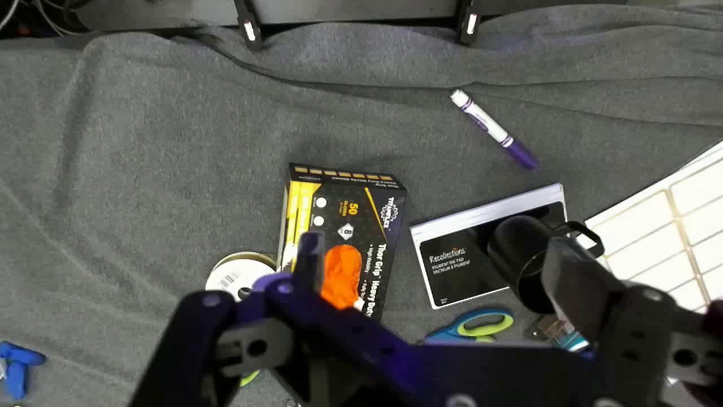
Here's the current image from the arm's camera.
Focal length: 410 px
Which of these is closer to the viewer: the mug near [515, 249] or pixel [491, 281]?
The mug near [515, 249].
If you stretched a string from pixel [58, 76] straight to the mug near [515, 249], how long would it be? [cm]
54.7 cm.
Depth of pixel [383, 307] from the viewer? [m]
0.529 m.
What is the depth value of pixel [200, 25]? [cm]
45.6 cm.
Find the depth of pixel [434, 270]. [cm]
54.9 cm.
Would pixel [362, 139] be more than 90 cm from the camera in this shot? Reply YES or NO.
NO.
